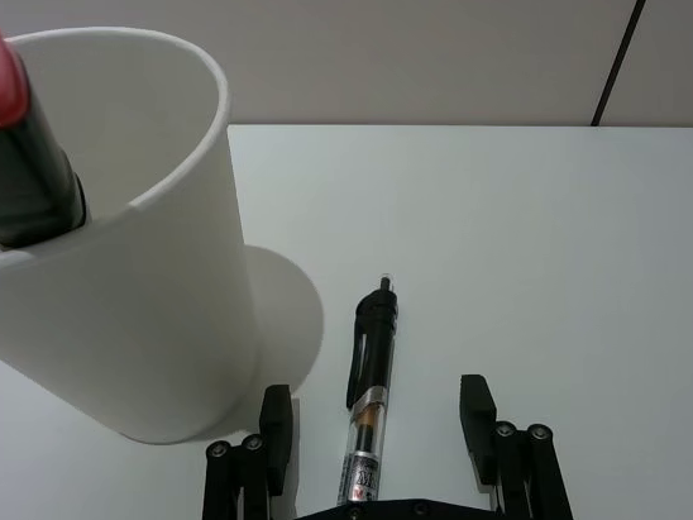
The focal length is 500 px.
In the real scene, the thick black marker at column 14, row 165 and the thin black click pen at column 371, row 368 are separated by 13.3 cm, point to point.
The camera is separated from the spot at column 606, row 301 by 19.7 cm.
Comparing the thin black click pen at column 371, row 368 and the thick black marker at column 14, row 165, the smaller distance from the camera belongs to the thick black marker.
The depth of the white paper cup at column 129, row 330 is 11.0 cm.
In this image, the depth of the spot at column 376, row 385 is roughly 17.2 cm.
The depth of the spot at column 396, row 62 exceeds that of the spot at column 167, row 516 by 10.6 cm.
